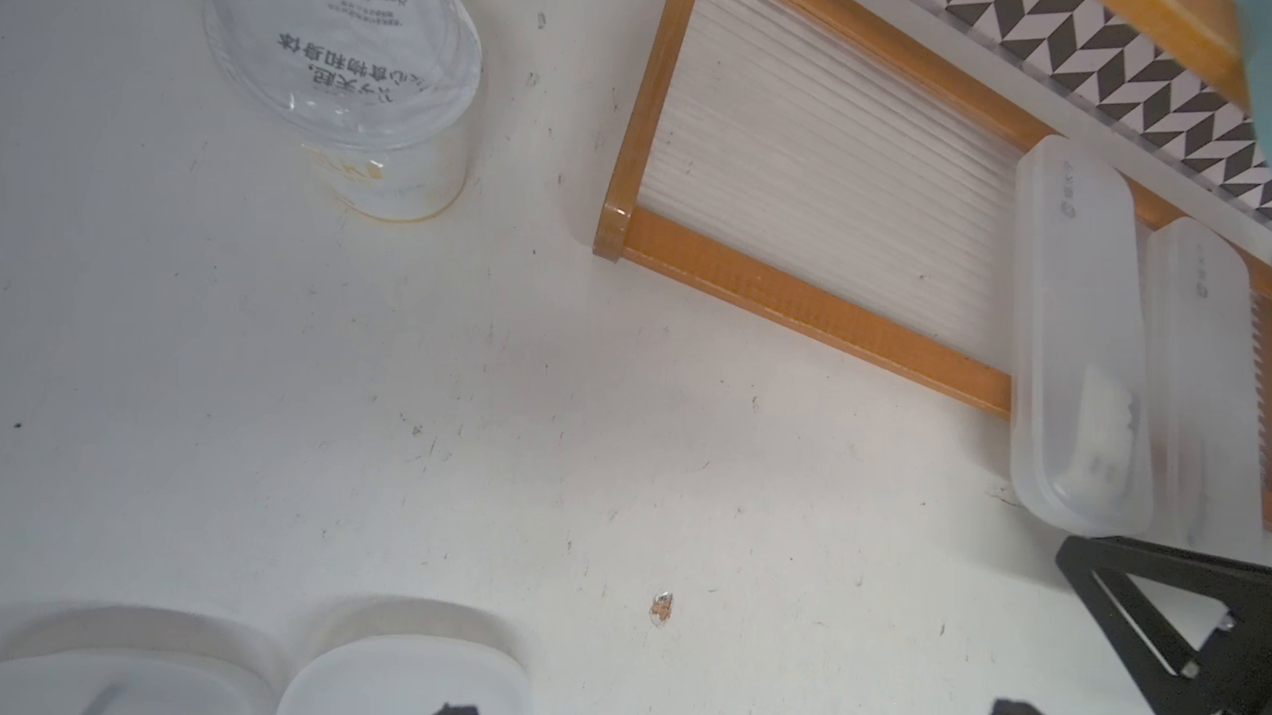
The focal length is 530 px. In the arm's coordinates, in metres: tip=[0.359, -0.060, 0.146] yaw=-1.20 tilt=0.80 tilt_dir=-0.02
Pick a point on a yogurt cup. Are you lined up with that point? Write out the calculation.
Yogurt cup: pixel (342, 36)
Spot straight below the gripper: (582, 628)
Gap right in the picture ≈ -0.093 m
Gap up in the picture ≈ 0.171 m
Picture right, in the arm's axes = (cos(yaw), sin(yaw)) = (cos(-1.20), sin(-1.20)) = (0.362, -0.932)
Picture up, in the arm's axes = (-sin(yaw), cos(yaw)) = (0.932, 0.362)
Move = gap right × picture right + gap up × picture up = -0.093 × (0.362, -0.932) + 0.171 × (0.932, 0.362) = (0.126, 0.149) m
Goal = tip + move = (0.359, -0.060) + (0.126, 0.149) = (0.485, 0.089) m
Length of the move = √(0.126² + 0.149²) = 0.195 m
Lined up (within 0.02 m)? 0.195 ≥ 0.02, so no
